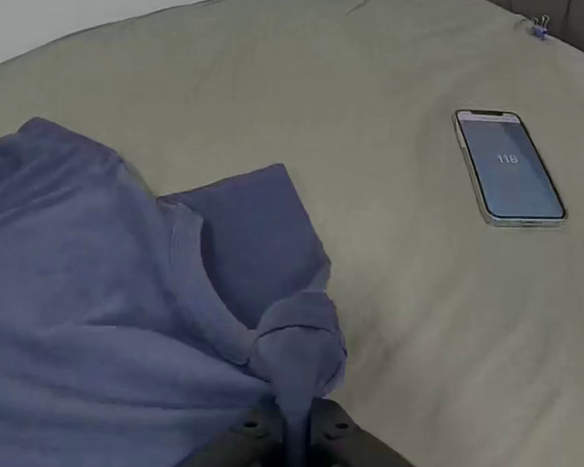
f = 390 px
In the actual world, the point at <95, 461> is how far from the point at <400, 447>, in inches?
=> 6.1in
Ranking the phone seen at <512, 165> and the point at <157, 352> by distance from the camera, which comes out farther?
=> The phone seen at <512, 165>
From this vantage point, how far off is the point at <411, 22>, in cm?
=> 52.7cm
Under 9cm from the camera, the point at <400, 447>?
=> No
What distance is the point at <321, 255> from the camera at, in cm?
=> 24.3cm
